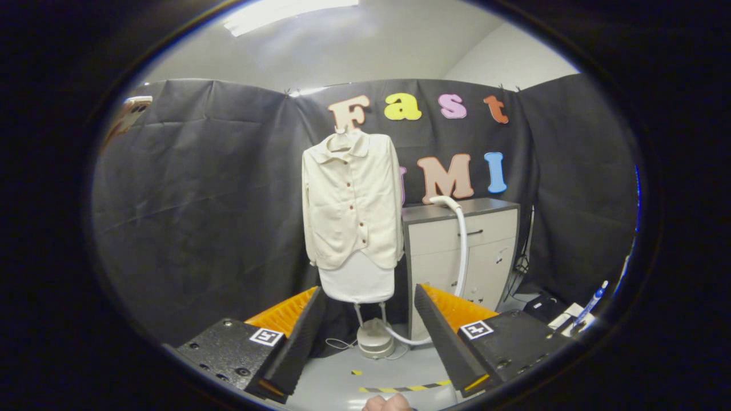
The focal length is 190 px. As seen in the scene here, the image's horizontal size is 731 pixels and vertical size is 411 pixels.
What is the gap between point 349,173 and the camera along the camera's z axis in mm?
734

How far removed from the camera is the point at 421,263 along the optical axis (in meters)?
0.73

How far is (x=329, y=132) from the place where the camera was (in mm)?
1043

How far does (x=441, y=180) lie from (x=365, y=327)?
3.859 feet

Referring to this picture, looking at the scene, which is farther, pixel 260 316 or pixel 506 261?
pixel 506 261

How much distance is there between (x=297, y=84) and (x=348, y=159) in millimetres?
977

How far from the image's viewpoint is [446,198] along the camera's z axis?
2.665ft

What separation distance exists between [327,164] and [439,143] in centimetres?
70.5

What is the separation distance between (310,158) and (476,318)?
0.82m

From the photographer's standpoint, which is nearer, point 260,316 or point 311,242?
point 260,316

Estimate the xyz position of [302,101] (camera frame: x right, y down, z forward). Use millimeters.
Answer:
(-457, -871, 1005)

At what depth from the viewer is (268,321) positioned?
8.4 centimetres

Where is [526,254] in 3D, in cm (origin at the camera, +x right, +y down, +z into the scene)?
(142.1, 43.1, 121.4)

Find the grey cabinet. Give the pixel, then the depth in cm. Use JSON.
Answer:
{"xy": [474, 239], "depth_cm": 67.5}

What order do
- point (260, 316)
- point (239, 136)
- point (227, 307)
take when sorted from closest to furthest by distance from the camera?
point (260, 316)
point (227, 307)
point (239, 136)

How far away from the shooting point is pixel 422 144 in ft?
3.37

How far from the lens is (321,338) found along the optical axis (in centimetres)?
103.7

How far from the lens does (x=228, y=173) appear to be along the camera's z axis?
1.979ft

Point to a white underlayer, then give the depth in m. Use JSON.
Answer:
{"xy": [357, 279], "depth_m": 0.769}
